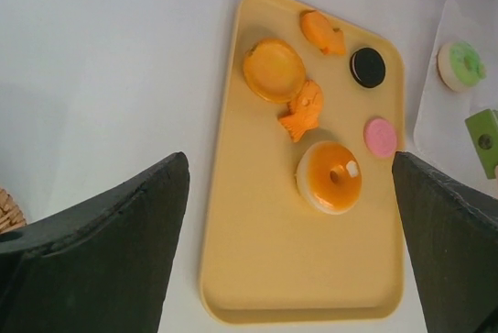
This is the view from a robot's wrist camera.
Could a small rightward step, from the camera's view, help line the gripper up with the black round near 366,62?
Yes.
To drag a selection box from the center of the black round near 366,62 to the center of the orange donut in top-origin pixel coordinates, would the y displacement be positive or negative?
Positive.
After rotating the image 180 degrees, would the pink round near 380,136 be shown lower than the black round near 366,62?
No.
